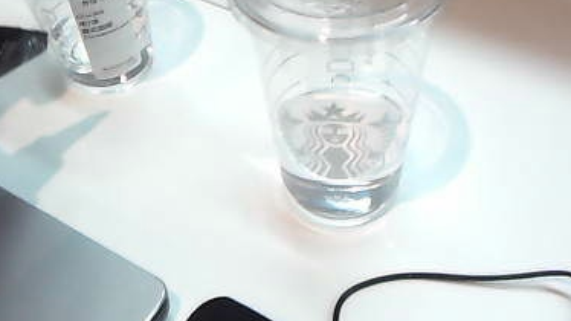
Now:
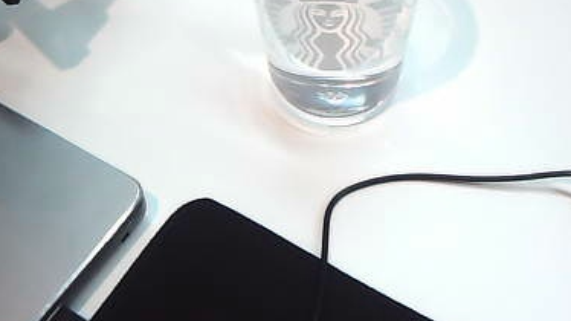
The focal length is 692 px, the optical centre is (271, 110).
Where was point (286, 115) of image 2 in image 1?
[297, 215]
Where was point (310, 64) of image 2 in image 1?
[319, 173]
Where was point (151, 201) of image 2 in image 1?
[174, 298]
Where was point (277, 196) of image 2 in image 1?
[289, 294]
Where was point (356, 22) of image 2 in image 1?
[359, 138]
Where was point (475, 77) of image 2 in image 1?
[468, 180]
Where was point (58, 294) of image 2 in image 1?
out of view
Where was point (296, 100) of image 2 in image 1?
[306, 202]
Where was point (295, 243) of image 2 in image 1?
out of view
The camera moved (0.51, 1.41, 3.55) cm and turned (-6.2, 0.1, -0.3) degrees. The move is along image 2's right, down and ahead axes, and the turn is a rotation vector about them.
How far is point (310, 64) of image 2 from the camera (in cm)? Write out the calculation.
In image 1: (319, 173)
Lens distortion: small
With the camera's turn undone = (319, 173) rotated by (6.2, -0.1, 0.3) degrees = (317, 98)
Disparity in y = 98 - 64 = 34 px
Pixels from centre = 98 - 110 = -12 px
Depth = (focal length · move down - pixels from centre · move ahead) / disparity = (692 · 1.41 - (-12) · 3.55) / 34 = (975.72 - (-42.6)) / 34 = 1018.32 / 34 = 30.0 cm
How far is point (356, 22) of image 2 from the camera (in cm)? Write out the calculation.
In image 1: (359, 138)
Lens distortion: small
With the camera's turn undone = (359, 138) rotated by (6.2, -0.1, 0.3) degrees = (358, 63)
Disparity in y = 63 - 22 = 41 px
Pixels from centre = 63 - 110 = -47 px
Depth = (focal length · move down - pixels from centre · move ahead) / disparity = (692 · 1.41 - (-47) · 3.55) / 41 = (975.72 - (-166.85)) / 41 = 1142.57 / 41 = 27.9 cm
